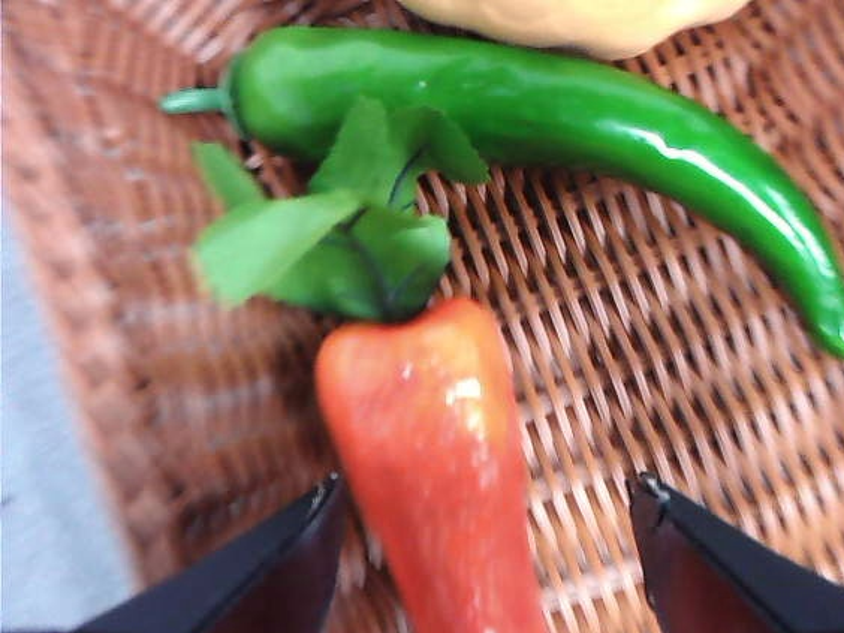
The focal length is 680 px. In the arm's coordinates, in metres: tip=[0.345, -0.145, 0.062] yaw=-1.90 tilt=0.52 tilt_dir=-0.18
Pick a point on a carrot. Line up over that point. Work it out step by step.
Carrot: at (436, 496)
Going straight down, the gripper lands at: (505, 488)
Gap right in the image: about -0.012 m
Gap up in the image: about 0.000 m
Image right, in the arm's axes = (cos(yaw), sin(yaw)) = (cos(-1.90), sin(-1.90)) = (-0.323, -0.946)
Image up, in the arm's axes = (-sin(yaw), cos(yaw)) = (0.946, -0.323)
Move = gap right * image right + gap up * image up = -0.012 * (-0.323, -0.946) + 0.000 * (0.946, -0.323) = (0.004, 0.011) m
Target = tip + move = (0.345, -0.145) + (0.004, 0.011) = (0.349, -0.134) m
Length of the move = sqrt(0.004^2 + 0.011^2) = 0.012 m
Lined up before moving (within 0.02 m)? 0.012 < 0.02, so yes
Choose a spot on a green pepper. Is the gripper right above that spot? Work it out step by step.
Green pepper: at (569, 118)
Going straight down, the gripper lands at: (505, 488)
Gap right in the image: about 0.018 m
Gap up in the image: about 0.086 m
Image right, in the arm's axes = (cos(yaw), sin(yaw)) = (cos(-1.90), sin(-1.90)) = (-0.323, -0.946)
Image up, in the arm's axes = (-sin(yaw), cos(yaw)) = (0.946, -0.323)
Move = gap right * image right + gap up * image up = 0.018 * (-0.323, -0.946) + 0.086 * (0.946, -0.323) = (0.076, -0.045) m
Target = tip + move = (0.345, -0.145) + (0.076, -0.045) = (0.421, -0.190) m
Length of the move = sqrt(0.076^2 + (-0.045)^2) = 0.088 m
Lined up (within 0.02 m)? 0.088 >= 0.02, so no
